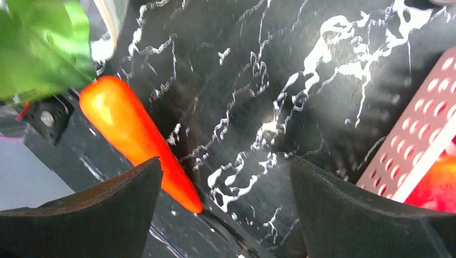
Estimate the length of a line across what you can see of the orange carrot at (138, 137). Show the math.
Physical span ≈ 17.3 cm
Edges: (92, 83), (200, 211)
Apparent span = sqrt((200 - 92)^2 + (211 - 83)^2) = 167 px
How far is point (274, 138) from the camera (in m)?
0.224
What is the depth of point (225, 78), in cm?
22.7
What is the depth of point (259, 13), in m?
0.205
